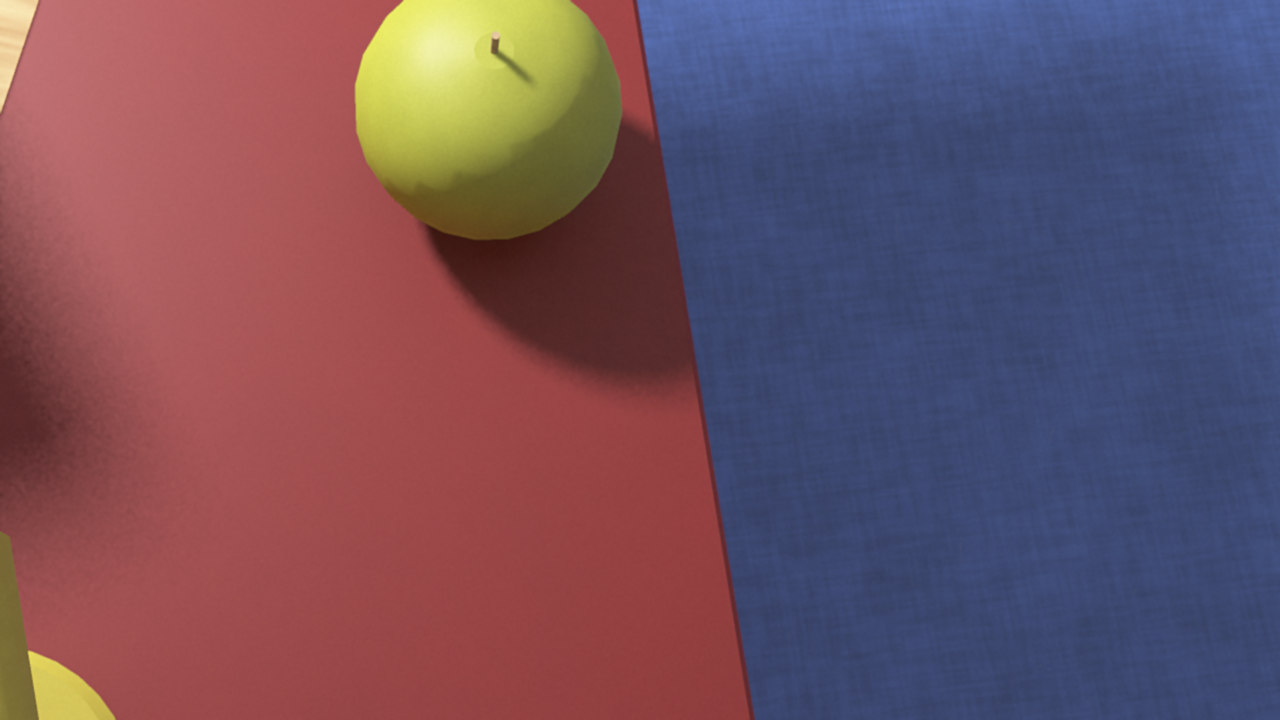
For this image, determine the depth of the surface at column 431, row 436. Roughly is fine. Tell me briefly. 741 mm from the camera.
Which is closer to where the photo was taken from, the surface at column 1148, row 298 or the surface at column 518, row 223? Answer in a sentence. It's the surface at column 518, row 223.
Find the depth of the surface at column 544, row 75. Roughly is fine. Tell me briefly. 704 mm, roughly.
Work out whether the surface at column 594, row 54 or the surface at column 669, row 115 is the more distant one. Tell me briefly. Probably the surface at column 669, row 115.
